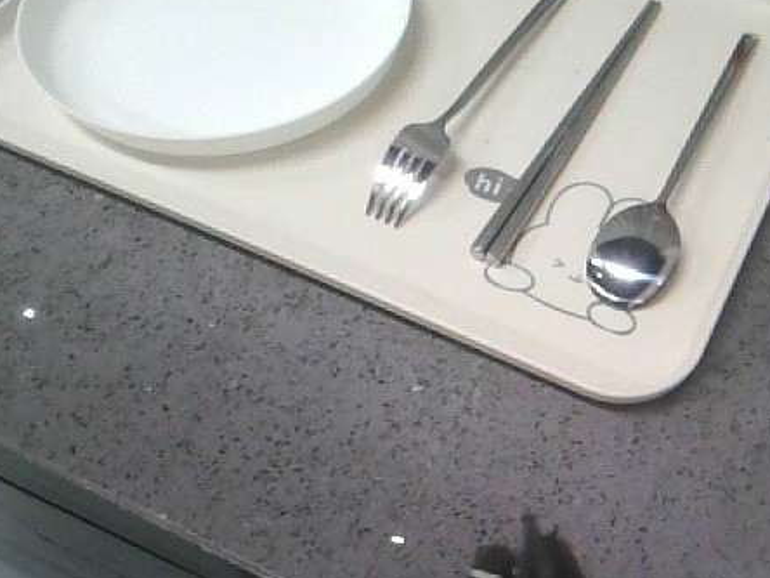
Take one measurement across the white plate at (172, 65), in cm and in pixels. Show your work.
Physical size ~ 16.5 cm
Opposite edges: (25, 65), (387, 65)
Apparent size = 387 - 25 = 362 px
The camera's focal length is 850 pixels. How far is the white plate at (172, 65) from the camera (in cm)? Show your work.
Depth = focal length * physical size / apparent size = 850 * 16.5 / 362 = 38.7 cm
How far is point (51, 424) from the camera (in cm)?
31.9
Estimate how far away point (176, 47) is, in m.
0.41
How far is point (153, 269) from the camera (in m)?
0.36
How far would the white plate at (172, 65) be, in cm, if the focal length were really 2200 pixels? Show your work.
Depth = focal length * physical size / apparent size = 2200 * 16.5 / 362 = 100.3 cm
